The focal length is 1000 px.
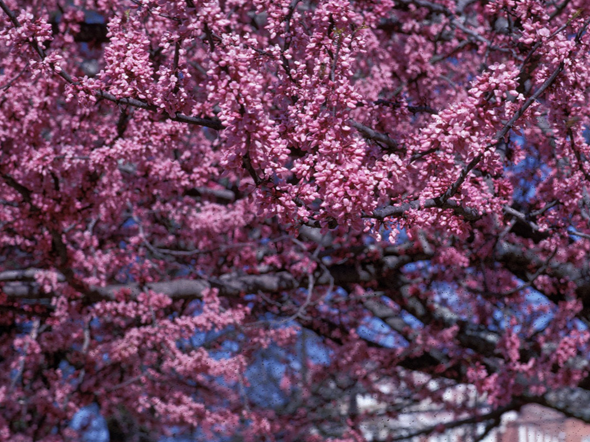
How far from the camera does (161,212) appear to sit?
8.25m

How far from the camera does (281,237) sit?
6.96 metres

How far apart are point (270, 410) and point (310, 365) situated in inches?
48.1

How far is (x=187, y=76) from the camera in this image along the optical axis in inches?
186

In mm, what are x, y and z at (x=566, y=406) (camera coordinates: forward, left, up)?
(8952, -2417, -1656)

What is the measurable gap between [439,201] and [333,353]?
674 cm

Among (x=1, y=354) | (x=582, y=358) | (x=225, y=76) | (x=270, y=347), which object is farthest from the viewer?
(x=270, y=347)

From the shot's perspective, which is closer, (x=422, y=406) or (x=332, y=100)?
(x=332, y=100)

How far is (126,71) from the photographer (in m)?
4.29

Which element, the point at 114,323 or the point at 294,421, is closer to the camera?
the point at 114,323

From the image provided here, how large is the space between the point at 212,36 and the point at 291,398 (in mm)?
11245

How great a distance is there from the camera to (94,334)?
1001 centimetres

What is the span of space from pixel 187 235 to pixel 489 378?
287 cm

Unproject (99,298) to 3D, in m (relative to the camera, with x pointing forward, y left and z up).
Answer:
(7.76, 1.51, -0.59)

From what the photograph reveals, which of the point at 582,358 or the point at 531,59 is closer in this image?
the point at 531,59

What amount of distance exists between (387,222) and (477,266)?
4001 mm

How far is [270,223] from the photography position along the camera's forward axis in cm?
822

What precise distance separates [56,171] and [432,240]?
2.91 m

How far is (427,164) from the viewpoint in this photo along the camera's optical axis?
4.24 meters

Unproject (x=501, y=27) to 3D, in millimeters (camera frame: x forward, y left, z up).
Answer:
(6620, -1373, 1286)

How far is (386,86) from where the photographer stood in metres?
7.19

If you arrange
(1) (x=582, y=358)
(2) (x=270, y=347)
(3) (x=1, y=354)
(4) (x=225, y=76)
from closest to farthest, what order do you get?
1. (4) (x=225, y=76)
2. (1) (x=582, y=358)
3. (3) (x=1, y=354)
4. (2) (x=270, y=347)

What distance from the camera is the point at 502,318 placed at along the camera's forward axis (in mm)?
8960
